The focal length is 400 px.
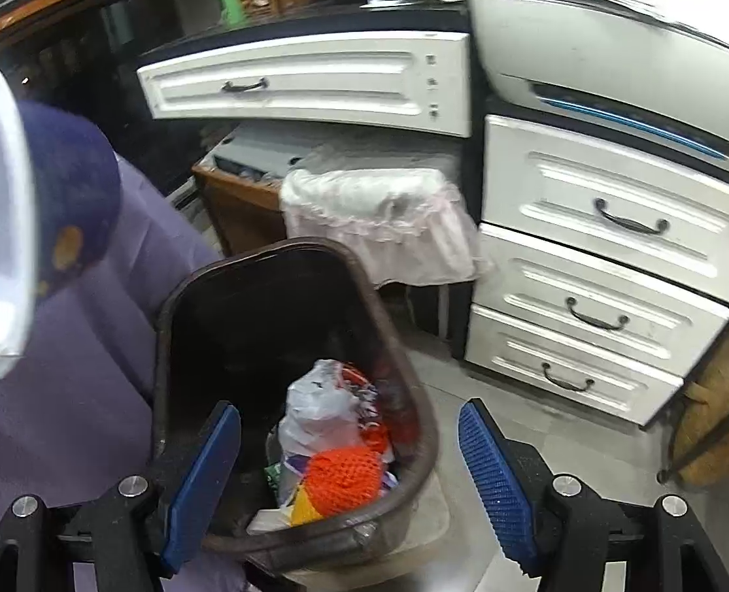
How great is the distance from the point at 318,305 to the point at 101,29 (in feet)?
6.862

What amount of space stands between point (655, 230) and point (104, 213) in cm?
57.4

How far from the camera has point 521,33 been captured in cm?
34.3

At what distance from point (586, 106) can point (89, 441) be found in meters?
0.562

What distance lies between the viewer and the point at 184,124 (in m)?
0.963

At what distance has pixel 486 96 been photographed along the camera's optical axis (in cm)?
46.5

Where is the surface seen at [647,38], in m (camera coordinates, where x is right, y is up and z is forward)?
(0.279, 0.252, 0.256)

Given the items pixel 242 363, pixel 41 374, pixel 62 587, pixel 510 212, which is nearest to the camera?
pixel 62 587

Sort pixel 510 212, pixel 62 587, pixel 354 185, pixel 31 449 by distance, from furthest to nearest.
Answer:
pixel 354 185, pixel 510 212, pixel 31 449, pixel 62 587

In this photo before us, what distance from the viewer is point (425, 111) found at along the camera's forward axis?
51.0 cm

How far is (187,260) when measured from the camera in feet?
1.363

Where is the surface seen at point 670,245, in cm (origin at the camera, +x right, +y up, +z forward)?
(42.0, 7.1, 43.1)

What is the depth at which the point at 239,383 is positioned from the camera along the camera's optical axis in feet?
1.655

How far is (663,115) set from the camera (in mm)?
313

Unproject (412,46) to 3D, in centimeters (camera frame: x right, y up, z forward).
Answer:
(6.4, 32.2, 44.6)

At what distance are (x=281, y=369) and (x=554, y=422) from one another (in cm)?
60.1

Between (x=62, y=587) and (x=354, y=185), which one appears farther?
(x=354, y=185)

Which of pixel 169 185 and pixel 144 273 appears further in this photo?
pixel 169 185

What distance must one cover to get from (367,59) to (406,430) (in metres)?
0.477

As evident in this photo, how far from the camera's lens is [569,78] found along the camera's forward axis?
35.4 cm

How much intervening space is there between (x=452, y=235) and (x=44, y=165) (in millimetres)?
577

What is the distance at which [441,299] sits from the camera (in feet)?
2.829

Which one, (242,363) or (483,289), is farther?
(483,289)
